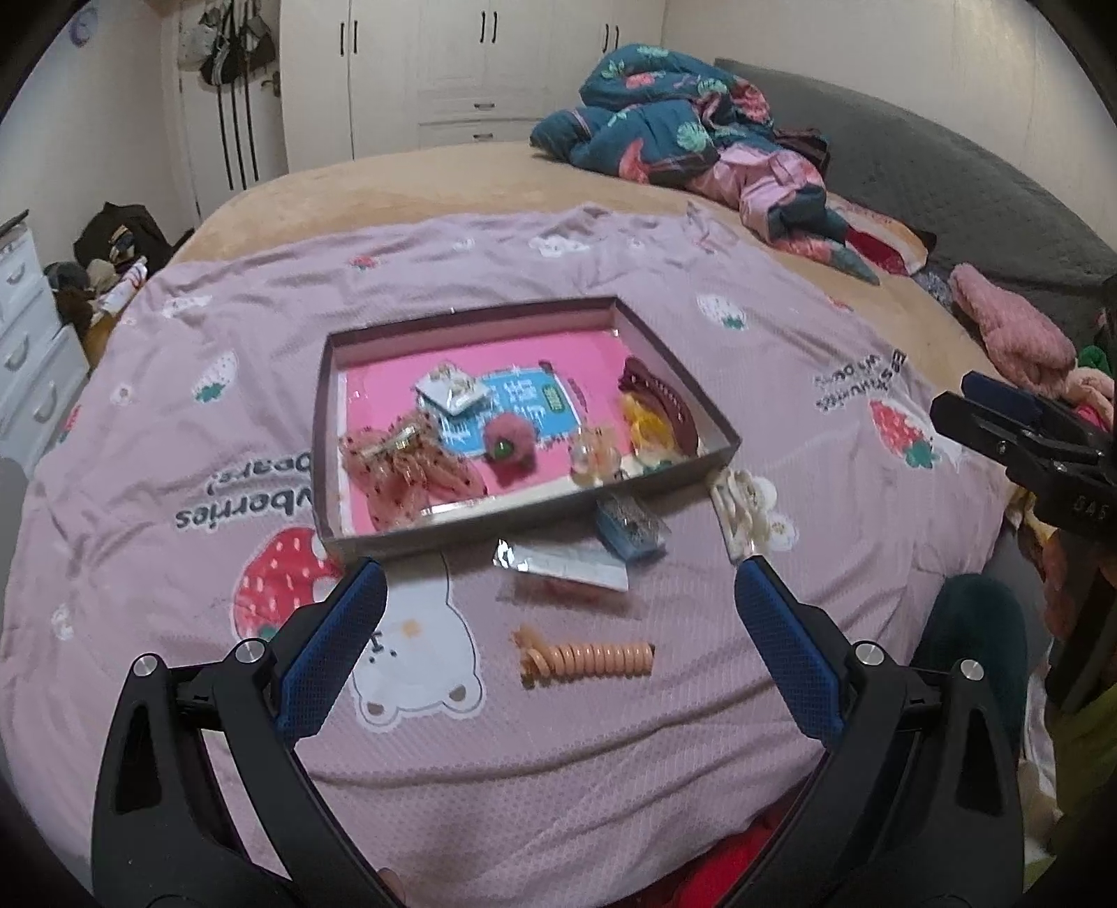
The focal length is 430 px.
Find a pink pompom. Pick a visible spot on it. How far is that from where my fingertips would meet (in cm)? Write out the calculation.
Where the fingertips would meet: pixel (556, 557), depth ≈ 13.1 cm
Pink pompom: pixel (509, 436), depth ≈ 29.7 cm
Ahead = object depth - fingertip depth = 29.7 - 13.1 = 16.6 cm
Right of the fingertips ≈ -3.3 cm
Down from the fingertips ≈ -4.1 cm
Distance = sqrt(ahead^2 + right^2 + down^2) = sqrt(16.6^2 + (-3.3)^2 + (-4.1)^2) = 17.4 cm
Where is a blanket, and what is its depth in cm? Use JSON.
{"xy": [664, 118], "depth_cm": 95.0}
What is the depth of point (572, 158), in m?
1.166
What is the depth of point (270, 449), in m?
0.290
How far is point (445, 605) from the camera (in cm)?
23.7
